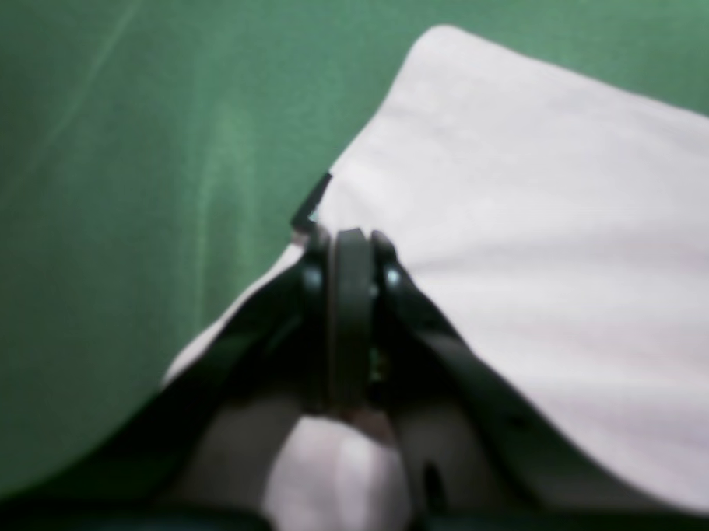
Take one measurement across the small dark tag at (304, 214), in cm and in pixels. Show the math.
Actual size ~ 1.6 cm
Edge pixels: (298, 234), (316, 183)
Apparent size = sqrt((316 - 298)**2 + (234 - 183)**2) = 54 px
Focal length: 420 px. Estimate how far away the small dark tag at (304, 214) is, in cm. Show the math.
Distance = focal length * actual size / apparent size = 420 * 1.6 / 54 = 12.4 cm
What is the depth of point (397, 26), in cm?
13.7
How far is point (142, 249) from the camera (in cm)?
12.2
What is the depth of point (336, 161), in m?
0.122
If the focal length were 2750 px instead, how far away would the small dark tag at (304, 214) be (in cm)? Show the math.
Distance = focal length * actual size / apparent size = 2750 * 1.6 / 54 = 81.5 cm
